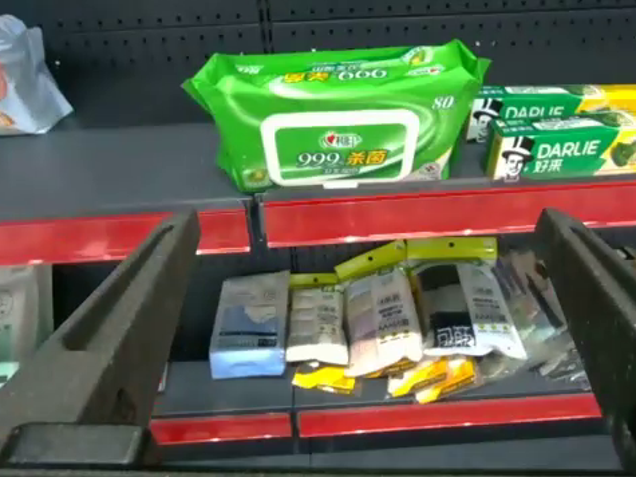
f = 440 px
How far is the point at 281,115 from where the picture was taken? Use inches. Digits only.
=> 12.3
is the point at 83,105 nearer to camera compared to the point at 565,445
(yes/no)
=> yes
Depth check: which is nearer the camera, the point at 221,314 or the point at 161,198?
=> point at 161,198
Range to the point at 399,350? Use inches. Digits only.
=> 25.8
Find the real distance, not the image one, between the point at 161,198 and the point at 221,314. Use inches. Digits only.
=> 15.7
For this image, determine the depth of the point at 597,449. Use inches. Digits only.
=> 36.0
